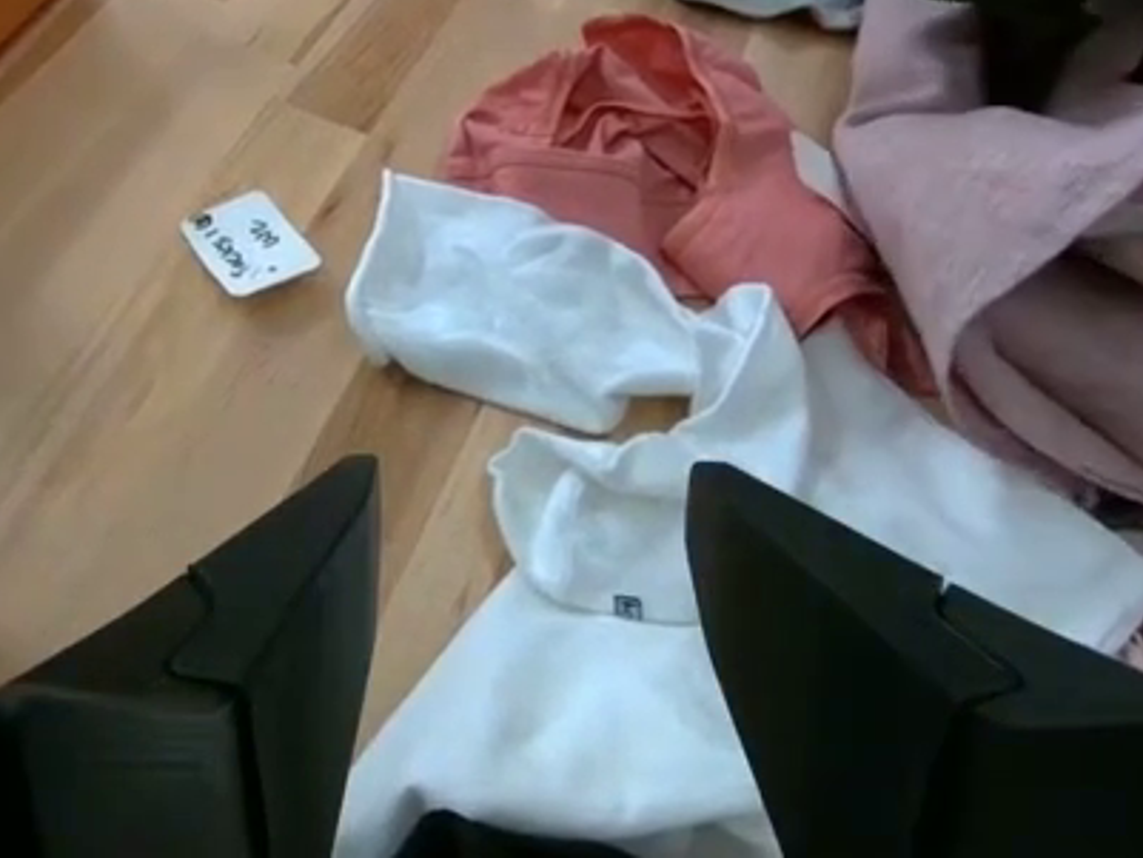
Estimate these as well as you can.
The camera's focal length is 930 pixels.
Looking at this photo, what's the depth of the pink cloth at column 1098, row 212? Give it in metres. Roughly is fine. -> 0.28 metres
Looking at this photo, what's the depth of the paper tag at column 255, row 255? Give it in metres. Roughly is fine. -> 0.34 metres
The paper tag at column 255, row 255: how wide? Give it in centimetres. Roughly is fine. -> 4 centimetres
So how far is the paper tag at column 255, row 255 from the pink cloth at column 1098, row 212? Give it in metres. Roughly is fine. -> 0.28 metres
